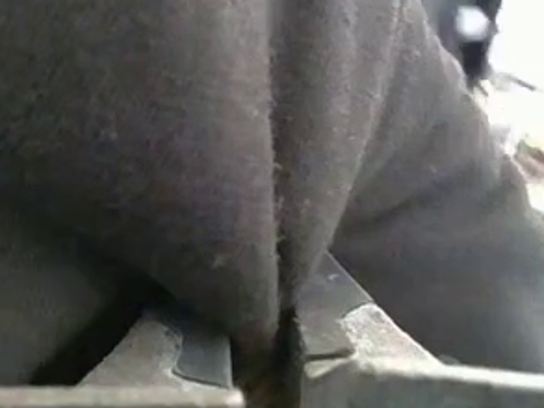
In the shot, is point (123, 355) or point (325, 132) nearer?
point (123, 355)

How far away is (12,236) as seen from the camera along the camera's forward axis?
7.4 cm

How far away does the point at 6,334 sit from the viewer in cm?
7.4

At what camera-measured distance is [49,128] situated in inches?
2.57

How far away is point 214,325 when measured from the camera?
7.6 centimetres

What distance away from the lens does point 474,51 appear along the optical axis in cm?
27.4

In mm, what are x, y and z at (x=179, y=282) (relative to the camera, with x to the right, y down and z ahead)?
(-12, 10, 77)

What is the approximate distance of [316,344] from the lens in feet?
0.230

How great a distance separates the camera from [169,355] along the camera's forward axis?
6.5 cm

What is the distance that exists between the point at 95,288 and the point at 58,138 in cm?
2.4

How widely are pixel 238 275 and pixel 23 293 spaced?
2.8 cm

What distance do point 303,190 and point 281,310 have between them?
0.70 inches

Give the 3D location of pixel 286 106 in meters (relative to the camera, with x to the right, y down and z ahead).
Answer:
(0.002, -0.014, 0.088)

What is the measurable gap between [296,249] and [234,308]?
0.054ft

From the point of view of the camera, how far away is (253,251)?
0.252ft

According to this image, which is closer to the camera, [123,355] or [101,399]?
[101,399]

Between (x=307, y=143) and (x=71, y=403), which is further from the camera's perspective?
(x=307, y=143)

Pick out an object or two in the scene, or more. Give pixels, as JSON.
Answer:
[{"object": "cloth", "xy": [168, 106]}]
